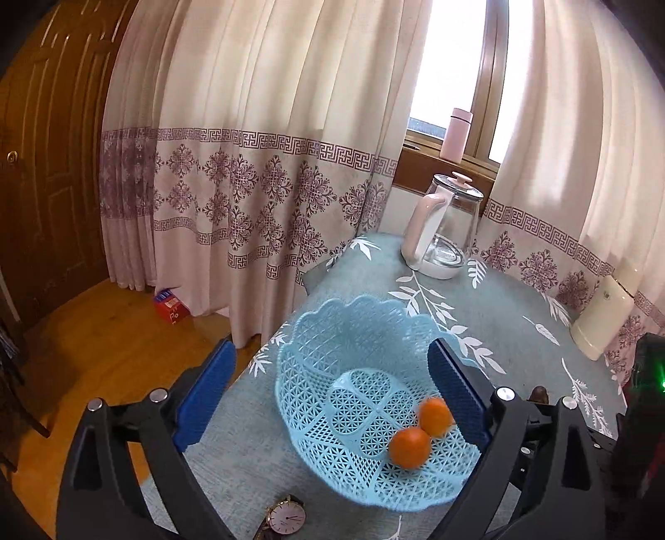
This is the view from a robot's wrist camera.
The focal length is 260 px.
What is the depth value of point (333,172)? 65 centimeters
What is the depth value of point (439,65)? 58 centimeters
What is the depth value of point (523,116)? 40 centimeters
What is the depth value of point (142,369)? 84 centimeters
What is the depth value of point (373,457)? 18 centimeters
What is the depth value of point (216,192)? 85 centimeters
